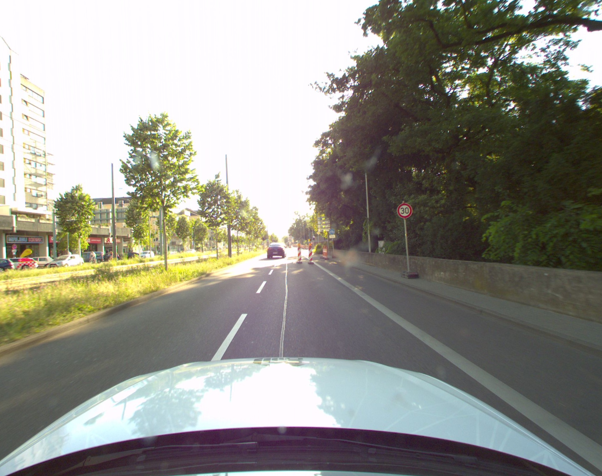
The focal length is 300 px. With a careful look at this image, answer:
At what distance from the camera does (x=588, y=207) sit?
22.1 ft

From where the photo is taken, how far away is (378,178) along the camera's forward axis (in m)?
17.4

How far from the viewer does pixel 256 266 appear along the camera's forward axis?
865 inches

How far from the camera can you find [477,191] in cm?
946

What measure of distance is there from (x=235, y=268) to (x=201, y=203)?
5.71 m

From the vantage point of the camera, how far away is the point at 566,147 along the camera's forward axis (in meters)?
7.08

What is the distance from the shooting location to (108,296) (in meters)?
7.08

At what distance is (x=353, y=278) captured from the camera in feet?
45.2

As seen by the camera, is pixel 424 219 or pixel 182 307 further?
pixel 424 219

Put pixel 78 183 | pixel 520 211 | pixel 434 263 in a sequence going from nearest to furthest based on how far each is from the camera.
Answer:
pixel 520 211, pixel 434 263, pixel 78 183

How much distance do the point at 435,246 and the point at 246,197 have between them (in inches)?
979

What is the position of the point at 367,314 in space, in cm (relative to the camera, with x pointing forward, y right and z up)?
(663, 137, -162)

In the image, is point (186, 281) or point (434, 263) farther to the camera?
point (186, 281)

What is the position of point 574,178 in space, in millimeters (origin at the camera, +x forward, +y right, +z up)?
(7021, 5709, 1229)

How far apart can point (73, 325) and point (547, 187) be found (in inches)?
403

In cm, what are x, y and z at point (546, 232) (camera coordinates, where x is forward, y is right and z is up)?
(721, 531, 12)

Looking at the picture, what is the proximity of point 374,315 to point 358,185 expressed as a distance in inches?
743

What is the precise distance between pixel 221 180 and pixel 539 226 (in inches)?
785

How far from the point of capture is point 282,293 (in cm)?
963

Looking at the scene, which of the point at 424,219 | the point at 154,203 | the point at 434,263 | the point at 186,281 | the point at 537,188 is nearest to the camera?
the point at 537,188

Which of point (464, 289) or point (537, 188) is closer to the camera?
point (537, 188)

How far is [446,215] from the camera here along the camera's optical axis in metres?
13.3

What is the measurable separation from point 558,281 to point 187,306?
25.6 feet
